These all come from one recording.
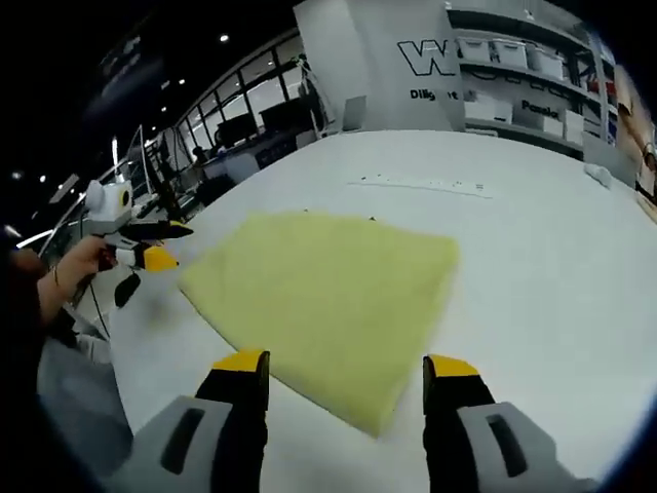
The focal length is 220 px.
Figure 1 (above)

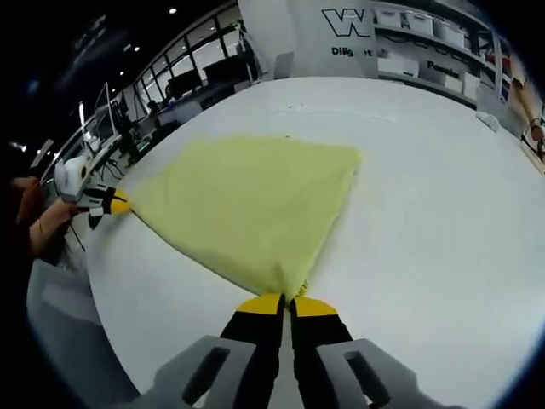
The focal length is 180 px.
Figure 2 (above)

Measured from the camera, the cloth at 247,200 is 7.4 inches away.
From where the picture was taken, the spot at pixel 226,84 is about 69.9 inches away.
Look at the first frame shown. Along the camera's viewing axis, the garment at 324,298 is 8.0 inches out.
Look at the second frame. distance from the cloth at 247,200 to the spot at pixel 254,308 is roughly 4.8 inches
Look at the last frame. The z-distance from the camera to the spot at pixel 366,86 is 19.8 inches.
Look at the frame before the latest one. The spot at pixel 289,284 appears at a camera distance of 9.0 inches.
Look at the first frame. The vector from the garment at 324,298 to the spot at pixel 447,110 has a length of 99.2 inches.
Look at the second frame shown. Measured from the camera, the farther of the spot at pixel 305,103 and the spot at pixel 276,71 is the spot at pixel 276,71.
